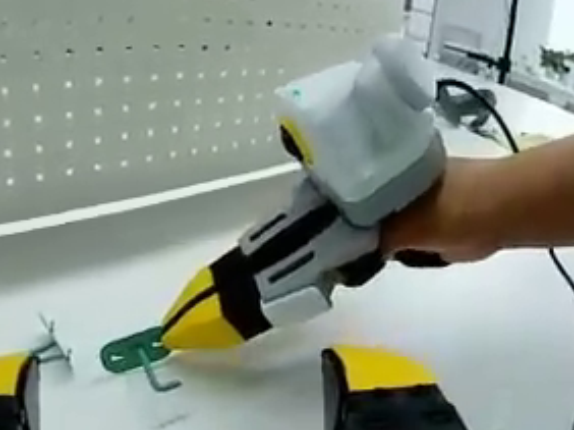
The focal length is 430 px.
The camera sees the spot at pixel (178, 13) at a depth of 325 mm.
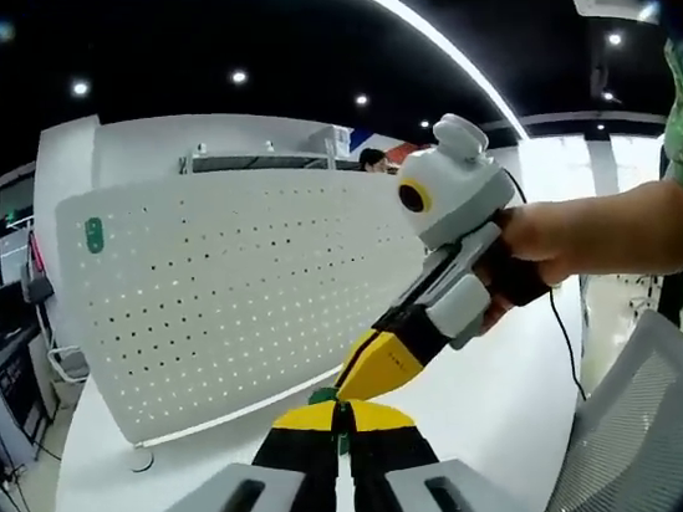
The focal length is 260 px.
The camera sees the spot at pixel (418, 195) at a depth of 166 mm.
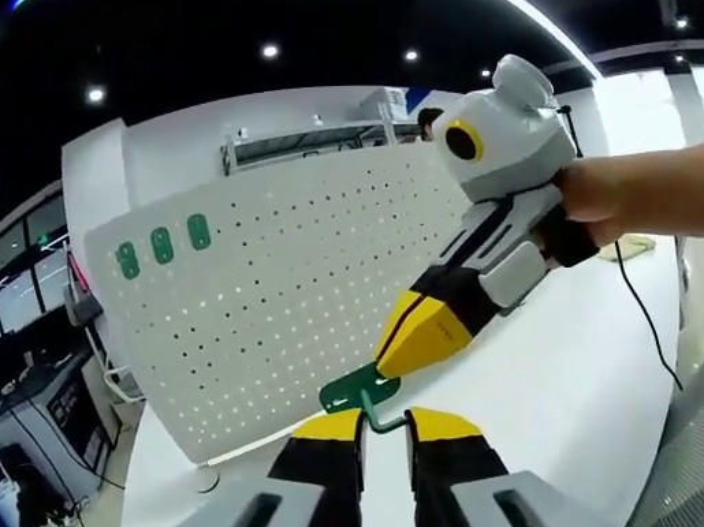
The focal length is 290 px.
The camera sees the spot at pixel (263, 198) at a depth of 358 mm.
